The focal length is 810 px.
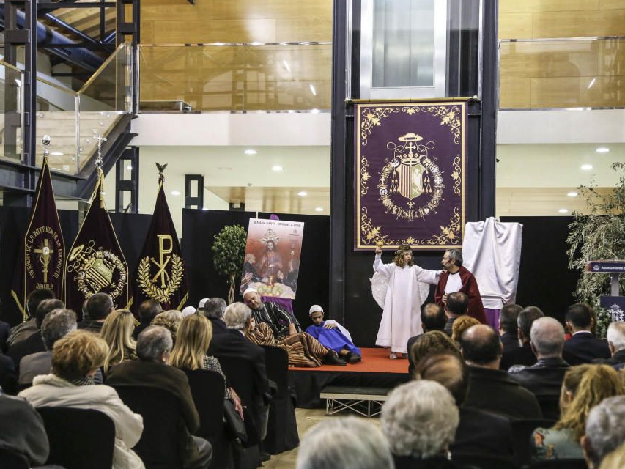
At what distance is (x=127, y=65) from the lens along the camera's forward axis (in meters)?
11.7

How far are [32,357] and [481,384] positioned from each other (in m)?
2.29

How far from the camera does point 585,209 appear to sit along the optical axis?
13.2 metres

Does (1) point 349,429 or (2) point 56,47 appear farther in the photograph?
(2) point 56,47

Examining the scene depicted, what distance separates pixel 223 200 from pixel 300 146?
4.27m

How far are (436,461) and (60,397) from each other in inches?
66.1

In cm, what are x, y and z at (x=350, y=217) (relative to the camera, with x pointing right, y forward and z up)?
(47, 997, 21)

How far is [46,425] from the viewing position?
3.06 metres

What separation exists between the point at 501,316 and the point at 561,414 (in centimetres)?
247

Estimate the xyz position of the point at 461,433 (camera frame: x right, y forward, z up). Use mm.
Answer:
(520, 2810, -692)

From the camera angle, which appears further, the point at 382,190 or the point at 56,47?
the point at 56,47

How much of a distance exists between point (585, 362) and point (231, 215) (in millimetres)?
6954

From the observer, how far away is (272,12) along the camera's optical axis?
47.0 ft

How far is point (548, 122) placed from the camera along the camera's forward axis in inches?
406

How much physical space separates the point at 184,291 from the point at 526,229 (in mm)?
4433

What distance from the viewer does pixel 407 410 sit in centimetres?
218

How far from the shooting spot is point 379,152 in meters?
9.88

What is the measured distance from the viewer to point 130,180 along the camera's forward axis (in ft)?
38.4

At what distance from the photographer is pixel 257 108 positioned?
1112 cm

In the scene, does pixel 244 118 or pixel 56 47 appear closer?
pixel 244 118

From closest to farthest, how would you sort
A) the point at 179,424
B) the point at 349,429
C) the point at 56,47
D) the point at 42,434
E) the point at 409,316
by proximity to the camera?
the point at 349,429, the point at 42,434, the point at 179,424, the point at 409,316, the point at 56,47

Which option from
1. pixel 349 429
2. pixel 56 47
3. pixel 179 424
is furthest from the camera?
pixel 56 47

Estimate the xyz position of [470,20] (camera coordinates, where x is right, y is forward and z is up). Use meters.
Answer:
(1.97, 10.05, 2.66)
